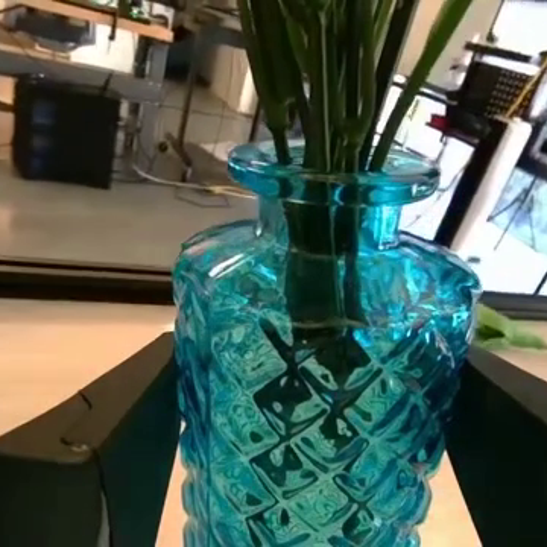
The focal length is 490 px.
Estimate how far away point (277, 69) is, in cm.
7.7
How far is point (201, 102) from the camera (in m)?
3.414
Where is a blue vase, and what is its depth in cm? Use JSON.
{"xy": [324, 301], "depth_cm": 7.9}
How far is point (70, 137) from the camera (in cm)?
241.3
